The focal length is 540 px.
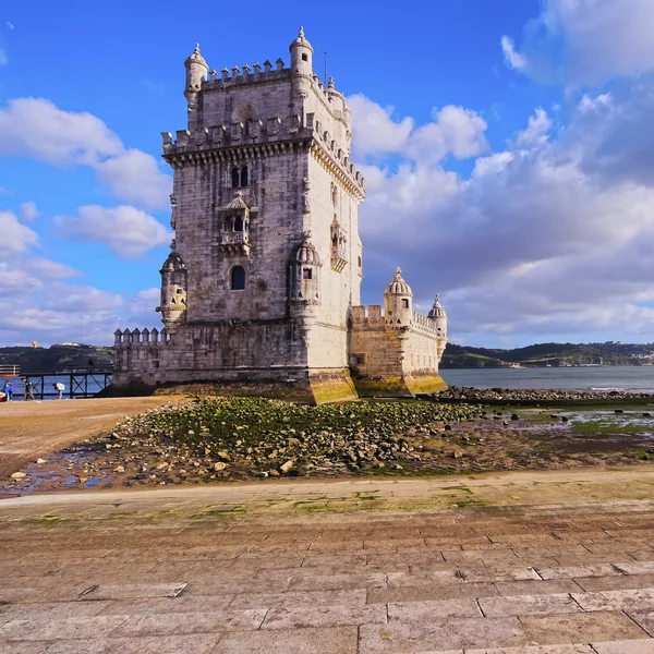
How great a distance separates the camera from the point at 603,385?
252ft

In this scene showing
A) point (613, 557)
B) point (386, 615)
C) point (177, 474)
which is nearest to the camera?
point (386, 615)

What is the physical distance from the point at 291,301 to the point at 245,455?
49.9 ft

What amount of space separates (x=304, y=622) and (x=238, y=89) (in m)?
33.3

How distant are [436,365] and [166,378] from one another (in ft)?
87.5

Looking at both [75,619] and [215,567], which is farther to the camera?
[215,567]

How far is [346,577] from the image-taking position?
16.6 ft

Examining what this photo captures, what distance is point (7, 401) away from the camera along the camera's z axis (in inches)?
1147

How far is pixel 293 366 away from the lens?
96.5 feet

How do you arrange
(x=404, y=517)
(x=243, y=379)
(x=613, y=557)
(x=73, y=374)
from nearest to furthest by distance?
(x=613, y=557) < (x=404, y=517) < (x=243, y=379) < (x=73, y=374)

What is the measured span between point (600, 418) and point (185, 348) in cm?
2256

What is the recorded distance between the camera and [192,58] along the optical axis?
33281 millimetres

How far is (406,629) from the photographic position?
13.1ft

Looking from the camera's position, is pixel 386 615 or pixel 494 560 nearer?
pixel 386 615

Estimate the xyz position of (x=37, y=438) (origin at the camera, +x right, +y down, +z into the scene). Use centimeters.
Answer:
(-896, 346, 1662)

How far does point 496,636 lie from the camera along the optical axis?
3832mm

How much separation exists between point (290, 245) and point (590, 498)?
24.5 metres

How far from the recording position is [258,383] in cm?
2977

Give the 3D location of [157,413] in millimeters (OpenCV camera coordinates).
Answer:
(-7012, 3585, 22203)

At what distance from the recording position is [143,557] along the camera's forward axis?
232 inches

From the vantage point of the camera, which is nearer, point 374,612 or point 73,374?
point 374,612

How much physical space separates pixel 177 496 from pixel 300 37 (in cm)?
2933

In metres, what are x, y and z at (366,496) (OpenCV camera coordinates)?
(0.62, 2.65, 8.38)
